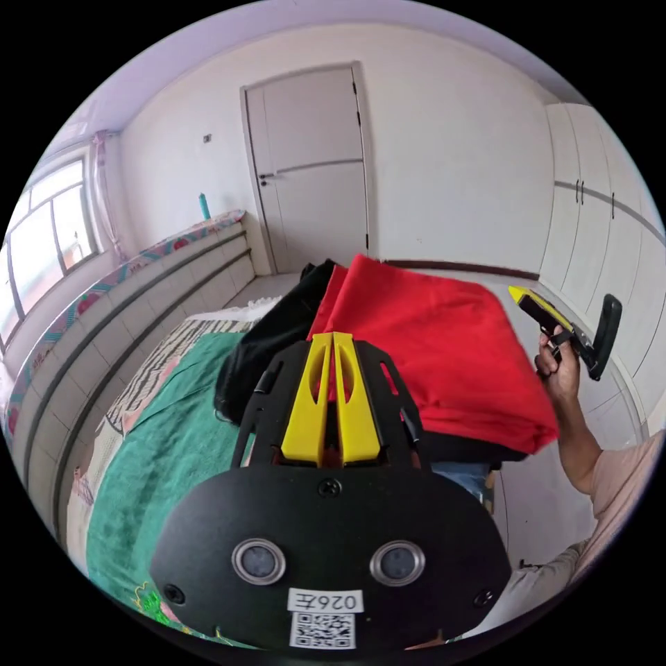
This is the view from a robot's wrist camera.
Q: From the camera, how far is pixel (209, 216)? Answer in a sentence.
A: The depth of pixel (209, 216) is 188 centimeters.
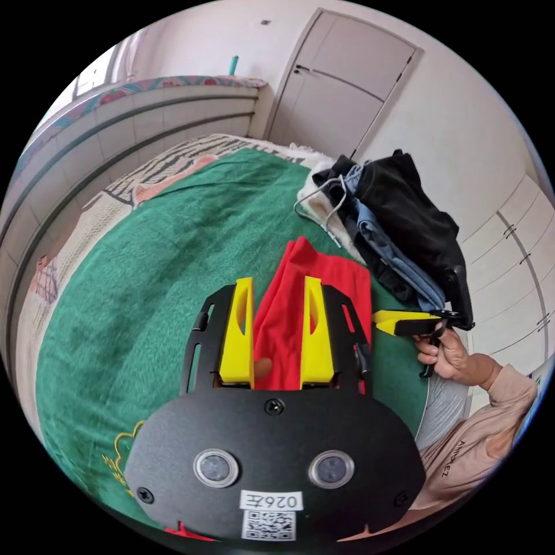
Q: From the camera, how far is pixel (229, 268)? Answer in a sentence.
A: The depth of pixel (229, 268) is 31 centimeters.
